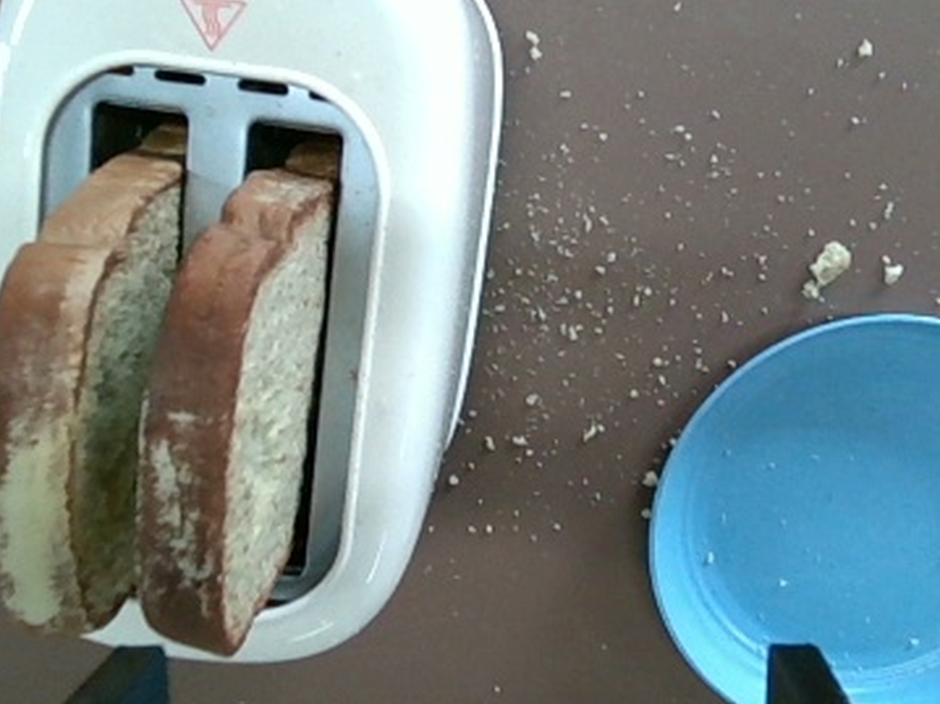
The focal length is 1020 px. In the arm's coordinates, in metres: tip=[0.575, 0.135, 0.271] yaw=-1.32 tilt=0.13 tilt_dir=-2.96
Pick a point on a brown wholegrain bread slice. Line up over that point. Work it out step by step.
Brown wholegrain bread slice: at (82, 297)
Where the gripper would land: (516, 288)
Offset right in the image ~ -0.084 m
Offset up in the image ~ 0.049 m
Image right, in the arm's axes = (cos(yaw), sin(yaw)) = (cos(-1.32), sin(-1.32)) = (0.248, -0.969)
Image up, in the arm's axes = (-sin(yaw), cos(yaw)) = (0.969, 0.248)
Move = offset right * image right + offset up * image up = -0.084 * (0.248, -0.969) + 0.049 * (0.969, 0.248) = (0.027, 0.094) m
New position = tip + move = (0.575, 0.135) + (0.027, 0.094) = (0.602, 0.229) m
Length of the move = sqrt(0.027**2 + 0.094**2) = 0.098 m
Lined up to begin with (within 0.02 m)? 0.098 >= 0.02, so no
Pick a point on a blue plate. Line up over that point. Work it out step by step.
Blue plate: at (883, 495)
Where the gripper would land: (516, 288)
Offset right in the image ~ 0.161 m
Offset up in the image ~ -0.096 m
Image right, in the arm's axes = (cos(yaw), sin(yaw)) = (cos(-1.32), sin(-1.32)) = (0.248, -0.969)
Image up, in the arm's axes = (-sin(yaw), cos(yaw)) = (0.969, 0.248)
Move = offset right * image right + offset up * image up = 0.161 * (0.248, -0.969) + (-0.096) * (0.969, 0.248) = (-0.053, -0.180) m
New position = tip + move = (0.575, 0.135) + (-0.053, -0.180) = (0.522, -0.045) m
Length of the move = sqrt((-0.053)**2 + (-0.180)**2) = 0.188 m
Lined up to begin with (within 0.02 m)? 0.188 >= 0.02, so no
